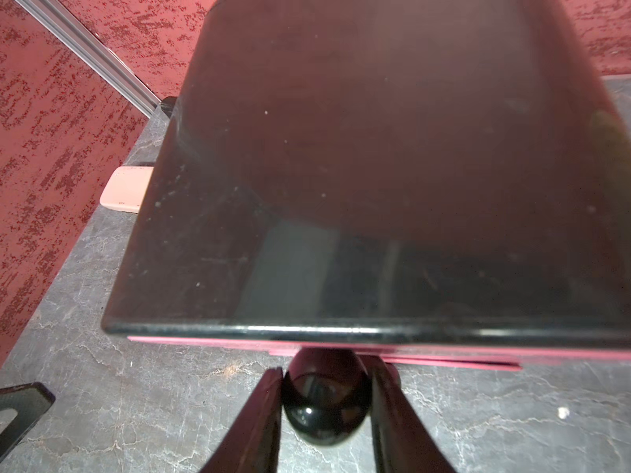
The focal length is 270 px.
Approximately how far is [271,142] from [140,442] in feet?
1.114

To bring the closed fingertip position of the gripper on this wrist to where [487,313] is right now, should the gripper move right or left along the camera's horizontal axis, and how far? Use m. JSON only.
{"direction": "right", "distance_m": 0.035}

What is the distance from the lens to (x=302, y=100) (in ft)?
0.346

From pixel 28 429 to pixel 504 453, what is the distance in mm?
293

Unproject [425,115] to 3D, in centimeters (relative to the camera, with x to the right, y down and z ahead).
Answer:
(3.5, -3.6, 8.3)

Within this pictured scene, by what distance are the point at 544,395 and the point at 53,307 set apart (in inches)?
24.19

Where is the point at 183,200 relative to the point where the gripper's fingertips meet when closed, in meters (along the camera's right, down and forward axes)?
(-0.056, -0.063, 0.012)

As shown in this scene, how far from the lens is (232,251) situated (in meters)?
0.090

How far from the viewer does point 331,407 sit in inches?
3.28

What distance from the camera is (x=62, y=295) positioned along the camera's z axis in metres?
0.427

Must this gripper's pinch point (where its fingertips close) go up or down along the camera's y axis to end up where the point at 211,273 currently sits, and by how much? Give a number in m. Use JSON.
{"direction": "up", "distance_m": 0.037}

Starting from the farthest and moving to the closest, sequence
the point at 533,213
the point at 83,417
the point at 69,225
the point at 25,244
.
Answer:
the point at 69,225
the point at 25,244
the point at 83,417
the point at 533,213

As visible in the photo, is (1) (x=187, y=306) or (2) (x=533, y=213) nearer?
(2) (x=533, y=213)

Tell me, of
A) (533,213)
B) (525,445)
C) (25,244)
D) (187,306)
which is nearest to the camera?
(533,213)

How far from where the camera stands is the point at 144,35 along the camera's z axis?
433mm

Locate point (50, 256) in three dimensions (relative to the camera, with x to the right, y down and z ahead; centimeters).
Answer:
(-48.3, 3.4, 49.6)

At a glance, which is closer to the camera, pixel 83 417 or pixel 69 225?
pixel 83 417

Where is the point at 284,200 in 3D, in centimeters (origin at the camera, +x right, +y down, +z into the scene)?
(-1.0, -1.2, 9.0)

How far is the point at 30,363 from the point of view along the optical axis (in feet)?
1.296

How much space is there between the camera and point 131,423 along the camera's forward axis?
0.297 m

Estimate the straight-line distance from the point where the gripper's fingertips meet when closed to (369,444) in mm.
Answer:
159

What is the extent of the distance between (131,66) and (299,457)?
658 mm

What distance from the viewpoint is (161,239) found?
106 mm

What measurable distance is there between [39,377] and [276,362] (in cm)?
36.5

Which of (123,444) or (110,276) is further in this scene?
(110,276)

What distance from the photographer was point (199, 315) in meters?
0.086

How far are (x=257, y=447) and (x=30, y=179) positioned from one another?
0.623 metres
